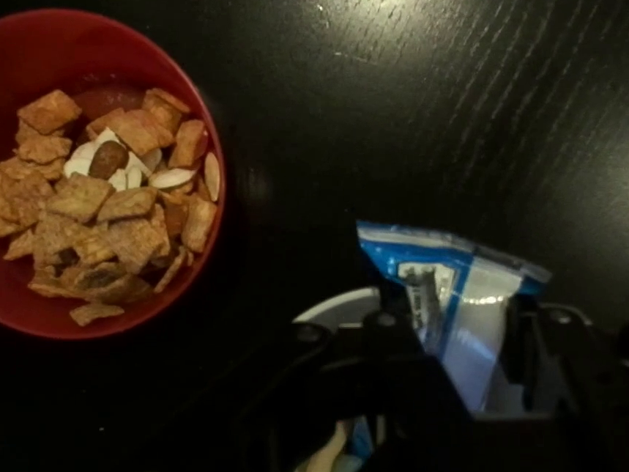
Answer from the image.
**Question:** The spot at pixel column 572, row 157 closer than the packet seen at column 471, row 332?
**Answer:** Nope.

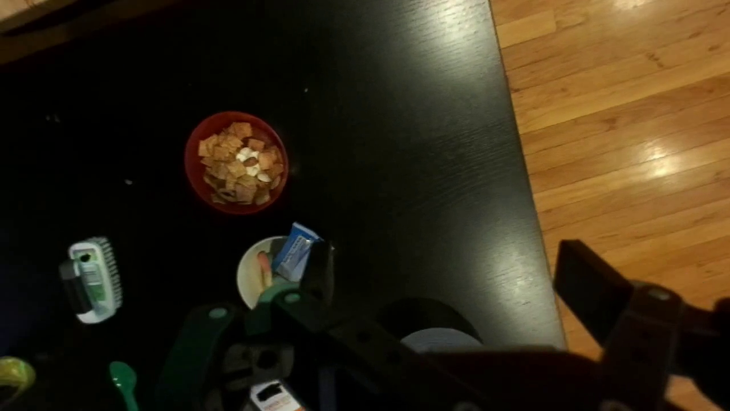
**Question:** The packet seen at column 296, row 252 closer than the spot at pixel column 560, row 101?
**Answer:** Yep.

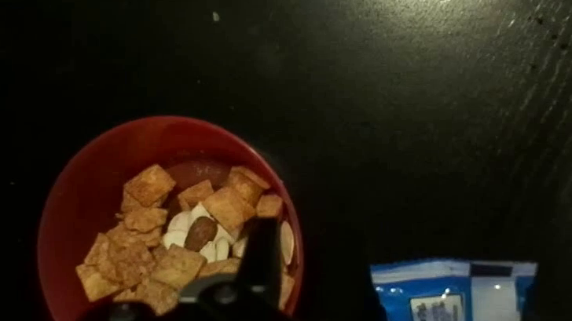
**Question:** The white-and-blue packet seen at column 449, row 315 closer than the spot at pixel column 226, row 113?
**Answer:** Yep.

